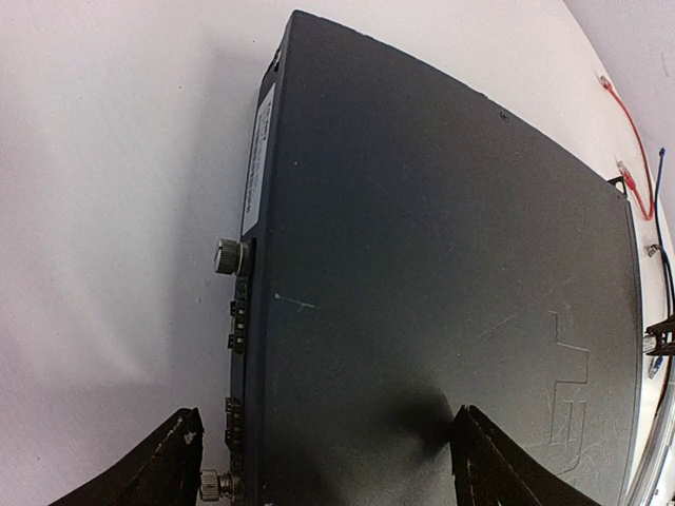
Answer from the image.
depth of the point at (x=219, y=218): 123mm
sensor-to-point at (x=574, y=231) distance: 152mm
the point at (x=299, y=170) distance from lens: 91mm
